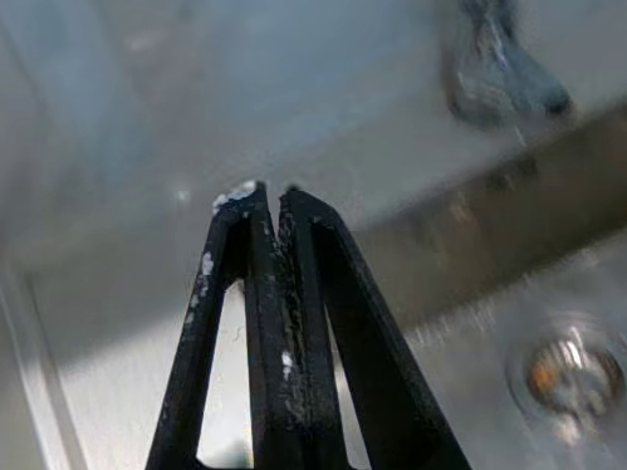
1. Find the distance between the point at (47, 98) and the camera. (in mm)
519 mm
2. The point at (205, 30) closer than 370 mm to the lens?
no
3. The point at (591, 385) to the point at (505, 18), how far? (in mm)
349 mm
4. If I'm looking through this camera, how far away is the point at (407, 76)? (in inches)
25.7 in
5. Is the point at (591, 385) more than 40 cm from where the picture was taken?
yes
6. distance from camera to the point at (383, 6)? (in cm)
59.9 cm
